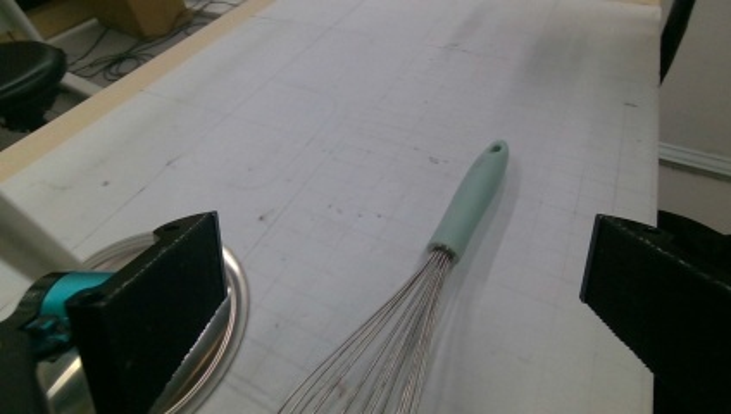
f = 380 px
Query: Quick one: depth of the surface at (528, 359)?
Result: 20.7 cm.
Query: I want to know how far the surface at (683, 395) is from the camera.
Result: 6.5 cm.
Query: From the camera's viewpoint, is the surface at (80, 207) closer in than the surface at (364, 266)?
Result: Nope.
